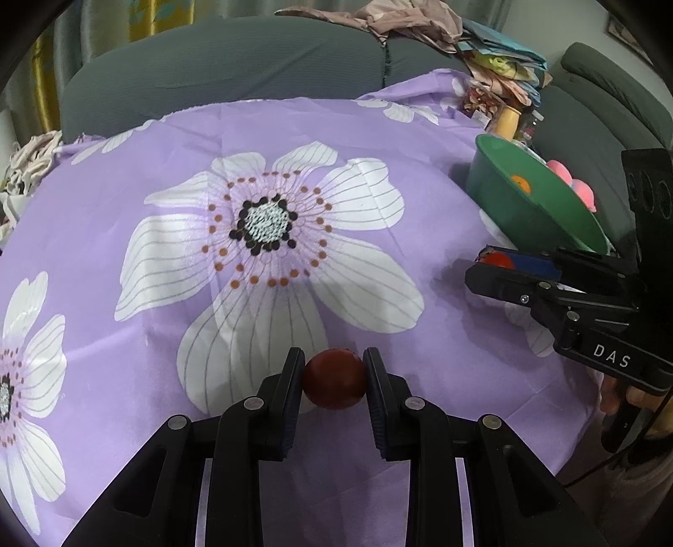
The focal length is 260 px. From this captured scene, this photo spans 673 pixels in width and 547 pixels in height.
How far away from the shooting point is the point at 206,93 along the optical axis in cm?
35.9

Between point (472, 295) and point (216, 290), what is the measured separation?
18.8 centimetres

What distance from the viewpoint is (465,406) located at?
0.135 metres

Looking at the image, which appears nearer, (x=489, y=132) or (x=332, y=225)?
(x=332, y=225)

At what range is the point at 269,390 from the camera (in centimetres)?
8.9

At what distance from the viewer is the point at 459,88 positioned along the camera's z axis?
1.534 feet

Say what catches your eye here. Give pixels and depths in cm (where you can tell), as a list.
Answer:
- purple flowered cloth (168, 168): 21.9 cm
- dark red tomato (334, 378): 10.0 cm
- grey sofa (231, 67)
- bowl (496, 189): 19.1 cm
- bottle (507, 120): 52.5 cm

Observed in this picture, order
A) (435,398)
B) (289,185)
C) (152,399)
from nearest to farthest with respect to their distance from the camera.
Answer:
(152,399) < (435,398) < (289,185)

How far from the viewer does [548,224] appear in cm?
15.5

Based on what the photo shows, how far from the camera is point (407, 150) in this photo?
1.021 ft

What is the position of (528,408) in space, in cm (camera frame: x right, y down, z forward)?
(13.4, 8.3, 12.9)

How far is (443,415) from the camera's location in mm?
70

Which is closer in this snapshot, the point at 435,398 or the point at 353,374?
the point at 353,374

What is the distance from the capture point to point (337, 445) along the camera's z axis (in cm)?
11.9

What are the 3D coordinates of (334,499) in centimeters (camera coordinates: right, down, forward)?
(0.0, 10.6, 9.8)

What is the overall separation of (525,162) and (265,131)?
0.364 m

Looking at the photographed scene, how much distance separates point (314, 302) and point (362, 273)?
1.70 inches

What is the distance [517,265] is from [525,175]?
25.6 cm
